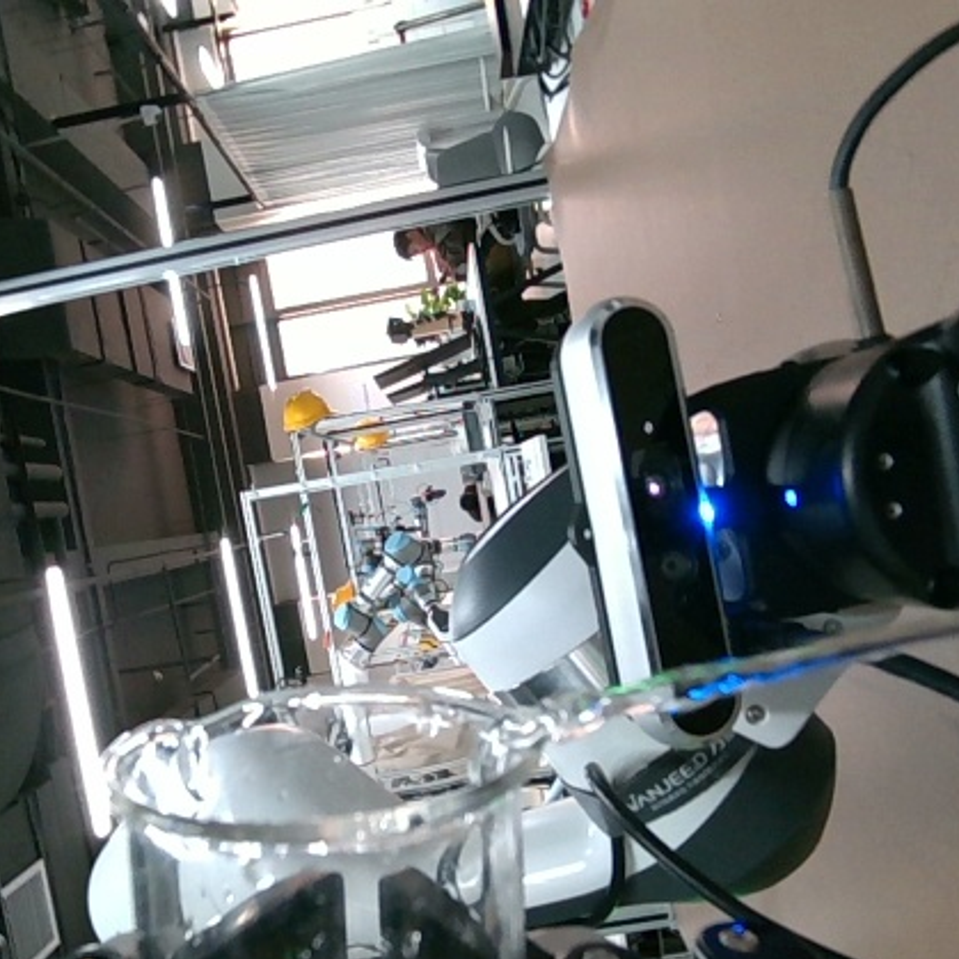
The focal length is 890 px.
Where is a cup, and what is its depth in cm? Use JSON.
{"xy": [333, 914], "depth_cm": 9.9}
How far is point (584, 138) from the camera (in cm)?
108.1
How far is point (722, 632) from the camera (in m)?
0.204
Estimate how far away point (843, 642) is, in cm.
20.4
